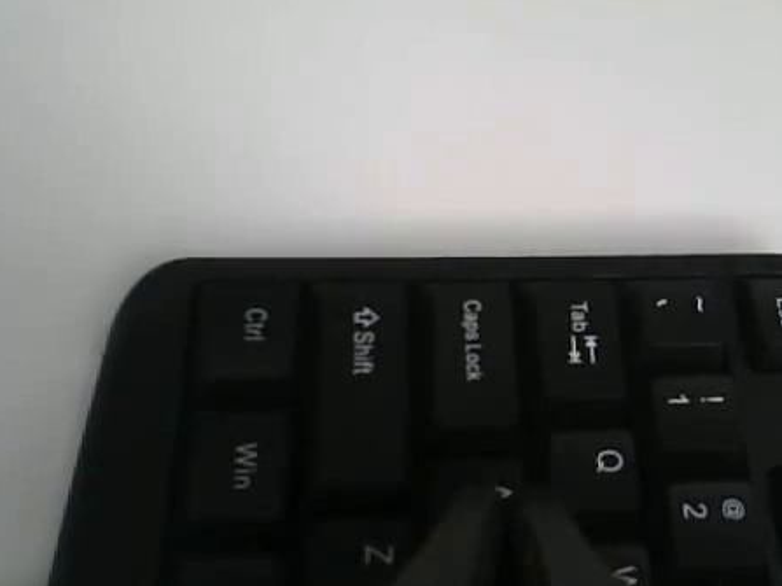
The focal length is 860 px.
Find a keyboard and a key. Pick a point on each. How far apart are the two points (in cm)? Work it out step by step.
Keyboard: pixel (291, 418), depth ~ 14.1 cm
Key: pixel (361, 431), depth ~ 14.0 cm
Gap in the image plane ~ 1.2 cm
Depth gap = 14.1 - 14.0 = 0.1 cm
Straight-line distance = sqrt(gap in the image plane**2 + depth gap**2) = sqrt(1.2**2 + 0.1**2) = 1.2 cm
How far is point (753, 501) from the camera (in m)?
0.141
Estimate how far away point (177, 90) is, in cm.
18.4
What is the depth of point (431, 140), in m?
0.187
